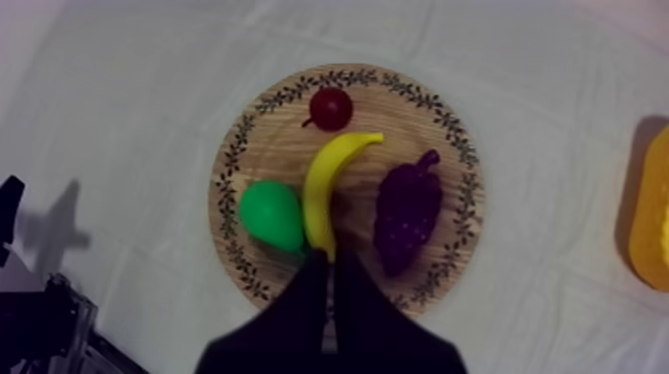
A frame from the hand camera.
Relative to the camera, the banana located at [324, 189] sits at a depth of 0.393 m.
Of the pair the spot at pixel [158, 43] and the board located at [449, 149], the one farther out is the spot at pixel [158, 43].
Measured from the camera, the closer of the spot at pixel [409, 255] and the spot at pixel [108, 95] is the spot at pixel [409, 255].
In the real scene, the banana located at [324, 189] and the board located at [449, 149] are separated by 0.143 m, point to point.
